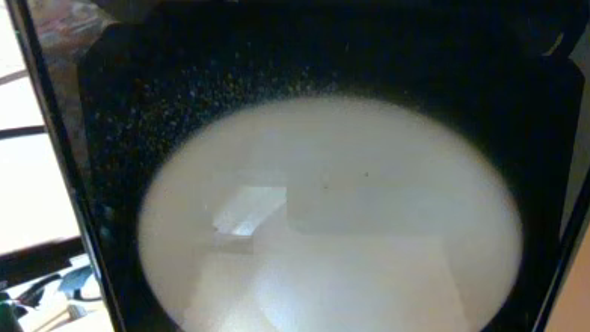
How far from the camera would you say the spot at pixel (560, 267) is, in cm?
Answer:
7.1
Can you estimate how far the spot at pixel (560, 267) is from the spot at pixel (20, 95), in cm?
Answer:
24.1
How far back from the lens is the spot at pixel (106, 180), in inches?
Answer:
2.8
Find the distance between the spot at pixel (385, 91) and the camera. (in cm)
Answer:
6.2
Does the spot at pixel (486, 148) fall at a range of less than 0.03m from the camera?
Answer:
No.
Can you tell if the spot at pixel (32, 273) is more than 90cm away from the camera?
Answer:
No.
